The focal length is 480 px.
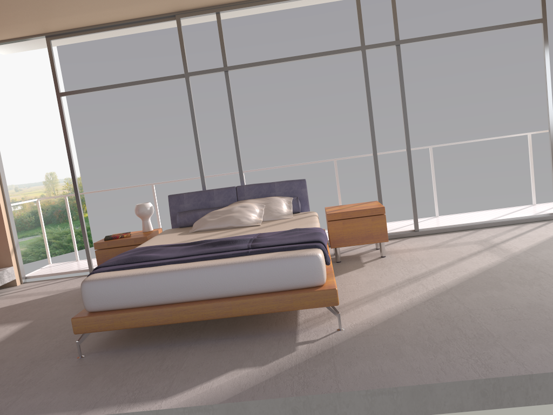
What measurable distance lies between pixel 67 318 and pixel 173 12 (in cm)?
376

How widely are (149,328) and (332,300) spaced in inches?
63.9

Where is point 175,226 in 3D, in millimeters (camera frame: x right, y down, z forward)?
(-1222, 231, 5782)

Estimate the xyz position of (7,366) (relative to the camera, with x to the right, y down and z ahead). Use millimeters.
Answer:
(-2013, 1189, 3581)

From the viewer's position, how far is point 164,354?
3407 millimetres

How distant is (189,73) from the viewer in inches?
236

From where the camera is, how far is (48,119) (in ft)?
75.9

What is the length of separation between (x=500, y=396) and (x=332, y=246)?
2836mm

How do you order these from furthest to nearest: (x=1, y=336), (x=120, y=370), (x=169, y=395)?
(x=1, y=336)
(x=120, y=370)
(x=169, y=395)

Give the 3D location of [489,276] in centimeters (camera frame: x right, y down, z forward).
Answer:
(183, 60, 412)

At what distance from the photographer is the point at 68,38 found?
6.11m

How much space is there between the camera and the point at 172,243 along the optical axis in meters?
4.60

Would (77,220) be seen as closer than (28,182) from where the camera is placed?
No

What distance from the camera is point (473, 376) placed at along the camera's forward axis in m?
2.53

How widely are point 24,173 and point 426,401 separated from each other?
23.5 meters

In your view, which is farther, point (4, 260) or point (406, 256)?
point (4, 260)

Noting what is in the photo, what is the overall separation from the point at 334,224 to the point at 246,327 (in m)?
1.88

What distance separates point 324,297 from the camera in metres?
3.38

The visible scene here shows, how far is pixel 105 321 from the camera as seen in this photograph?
3507 mm

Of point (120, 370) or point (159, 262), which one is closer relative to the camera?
point (120, 370)

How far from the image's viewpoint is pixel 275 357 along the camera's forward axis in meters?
3.10

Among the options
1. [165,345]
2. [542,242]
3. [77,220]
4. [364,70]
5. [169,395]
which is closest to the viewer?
[169,395]

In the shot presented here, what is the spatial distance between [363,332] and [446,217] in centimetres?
386
